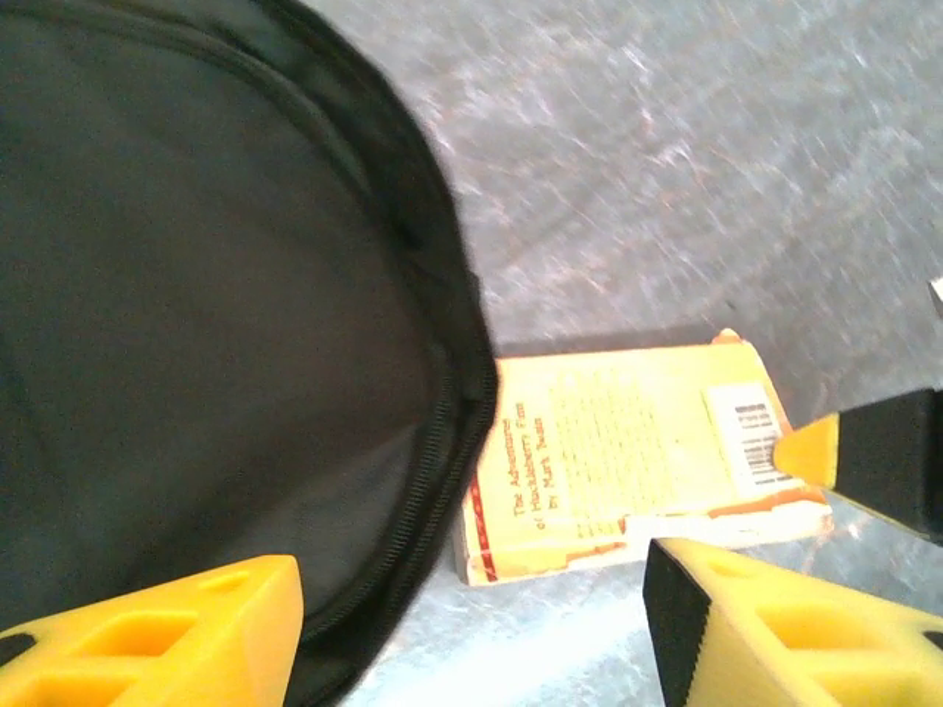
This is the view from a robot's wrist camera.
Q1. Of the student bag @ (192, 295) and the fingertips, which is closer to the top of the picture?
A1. the student bag @ (192, 295)

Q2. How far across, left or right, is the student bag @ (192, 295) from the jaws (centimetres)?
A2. 12.4 centimetres left

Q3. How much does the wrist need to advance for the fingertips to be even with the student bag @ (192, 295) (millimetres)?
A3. 169 millimetres

